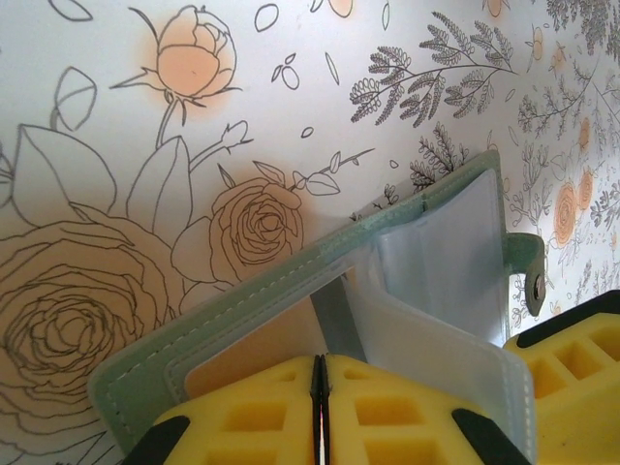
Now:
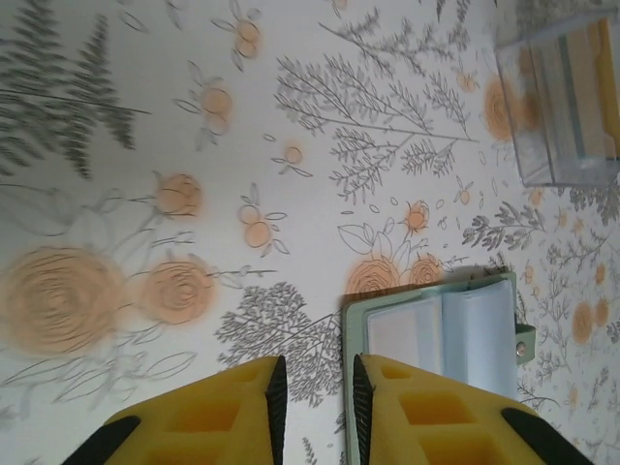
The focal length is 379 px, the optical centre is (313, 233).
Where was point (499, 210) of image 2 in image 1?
[428, 33]
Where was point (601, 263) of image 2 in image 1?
[585, 117]
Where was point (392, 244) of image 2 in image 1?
[111, 159]
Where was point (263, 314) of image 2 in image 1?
out of view
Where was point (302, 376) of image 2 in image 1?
out of view
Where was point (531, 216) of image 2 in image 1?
[489, 44]
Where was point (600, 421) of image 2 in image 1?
hidden
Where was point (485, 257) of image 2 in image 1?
[412, 141]
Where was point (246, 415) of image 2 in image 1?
on the gripper
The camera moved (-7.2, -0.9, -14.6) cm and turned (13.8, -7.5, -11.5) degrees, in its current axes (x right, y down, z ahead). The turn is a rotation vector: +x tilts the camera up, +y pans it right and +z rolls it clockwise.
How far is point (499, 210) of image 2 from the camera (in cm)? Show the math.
Same point in image 1: (428, 33)
Lens distortion: small
With the camera's turn undone = (428, 33) rotated by (-13.8, 7.5, 11.5) degrees = (500, 161)
Parallax in y = 161 - 210 = -49 px
Pixels from centre = 161 - 233 = -72 px
Depth = (focal length * move down - pixels from centre * move ahead) / parallax = (379 * (-0.9) - (-72) * (-14.6)) / (-49) = (-341.1 - 1051.2) / (-49) = -1392.3 / (-49) = 28.4 cm
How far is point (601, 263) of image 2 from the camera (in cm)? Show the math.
Same point in image 1: (585, 117)
Lens distortion: small
With the camera's turn undone = (585, 117) rotated by (-13.8, 7.5, 11.5) degrees = (669, 269)
Parallax in x = 669 - 601 = 68 px
Pixels from centre = 669 - 313 = 356 px
Depth = (focal length * move right - pixels from centre * move ahead) / parallax = (379 * (-7.2) - 356 * (-14.6)) / 68 = (-2728.8 - (-5197.6)) / 68 = 2468.8 / 68 = 36.3 cm
